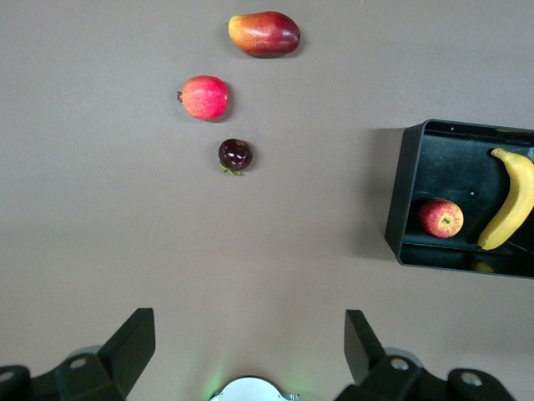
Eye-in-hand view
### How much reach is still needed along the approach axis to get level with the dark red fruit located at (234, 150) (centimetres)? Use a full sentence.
Ignoring sideways offset, the dark red fruit located at (234, 150) is ahead of the fingertips along the gripper's pointing direction by 41.4 cm.

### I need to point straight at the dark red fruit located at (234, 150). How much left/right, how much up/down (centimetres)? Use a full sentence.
Getting the TCP in line with the dark red fruit located at (234, 150) takes 5.1 cm left and 11.9 cm up.

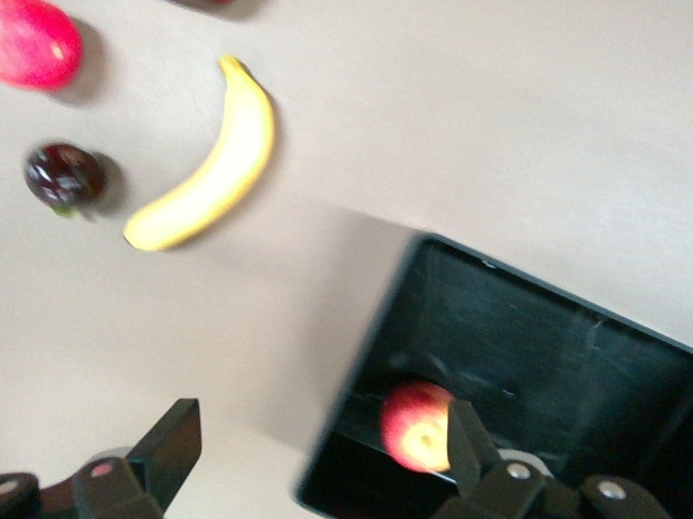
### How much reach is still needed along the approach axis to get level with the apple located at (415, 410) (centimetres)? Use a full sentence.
Ignoring sideways offset, the apple located at (415, 410) is ahead of the fingertips along the gripper's pointing direction by 18.2 cm.

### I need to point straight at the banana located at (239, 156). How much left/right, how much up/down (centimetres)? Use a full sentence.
Getting the TCP in line with the banana located at (239, 156) takes 8.3 cm left and 13.7 cm up.

